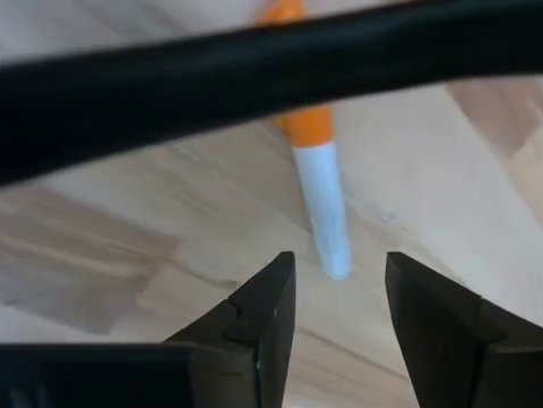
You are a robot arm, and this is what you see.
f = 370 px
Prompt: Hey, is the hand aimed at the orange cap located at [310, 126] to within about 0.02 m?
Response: No

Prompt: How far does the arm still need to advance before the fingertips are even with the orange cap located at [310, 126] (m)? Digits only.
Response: 0.005

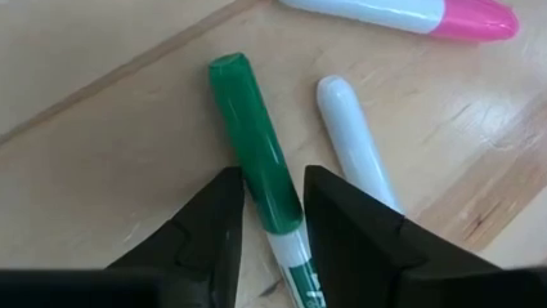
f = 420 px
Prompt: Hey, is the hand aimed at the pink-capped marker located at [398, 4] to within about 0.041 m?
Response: No

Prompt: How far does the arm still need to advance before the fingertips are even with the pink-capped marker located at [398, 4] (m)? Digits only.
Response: 0.019

